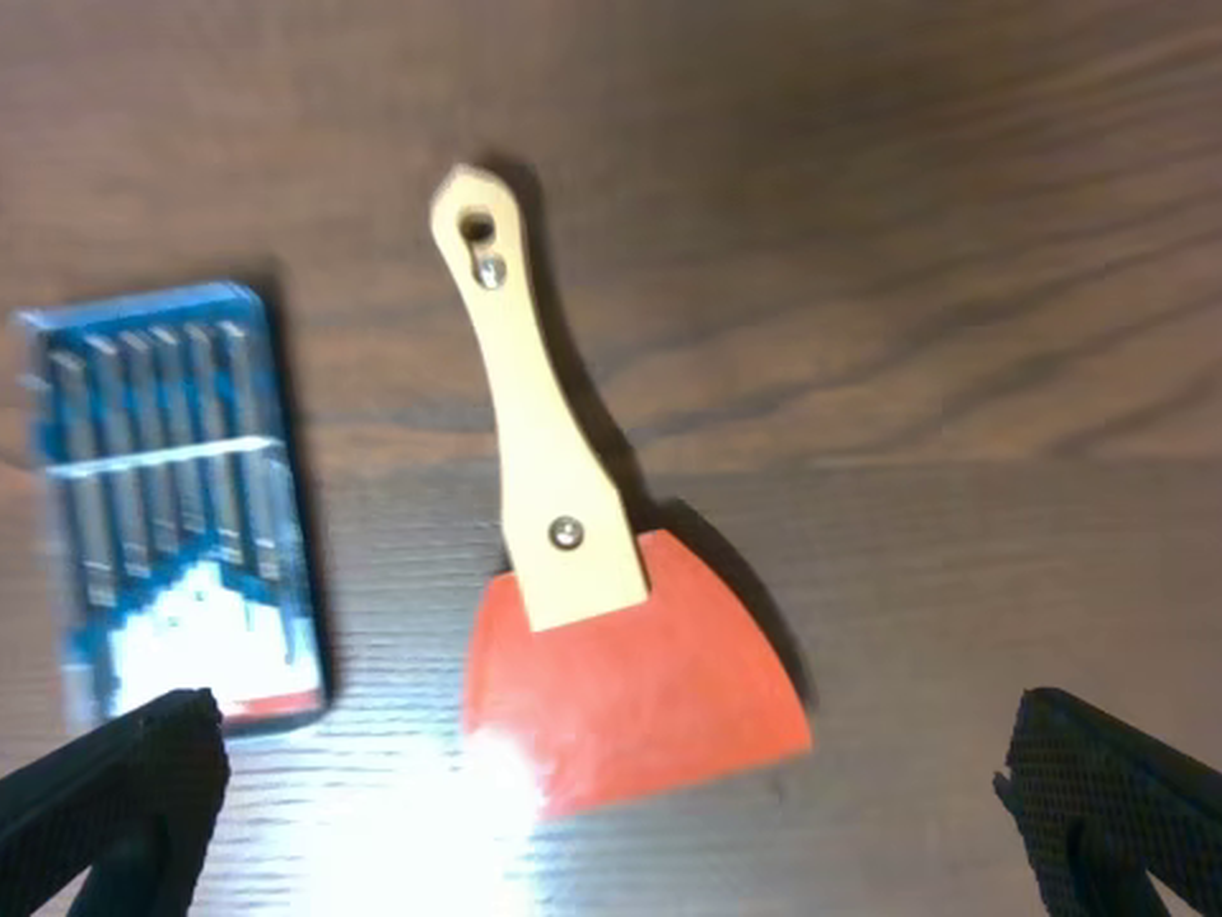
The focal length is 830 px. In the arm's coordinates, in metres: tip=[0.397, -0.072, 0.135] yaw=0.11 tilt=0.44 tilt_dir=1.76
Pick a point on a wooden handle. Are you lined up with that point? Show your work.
Wooden handle: at (568, 536)
Where the gripper would land: (628, 589)
Error right in the image ≈ -0.017 m
Error up in the image ≈ 0.014 m
Image right, in the arm's axes = (cos(yaw), sin(yaw)) = (cos(0.11), sin(0.11)) = (0.994, 0.110)
Image up, in the arm's axes = (-sin(yaw), cos(yaw)) = (-0.110, 0.994)
Move = error right × image right + error up × image up = -0.017 × (0.994, 0.110) + 0.014 × (-0.110, 0.994) = (-0.018, 0.012) m
New position = tip + move = (0.397, -0.072) + (-0.018, 0.012) = (0.379, -0.060) m
Length of the move = √((-0.018)² + 0.012²) = 0.022 m
Lined up (within 0.02 m)? 0.022 ≥ 0.02, so no
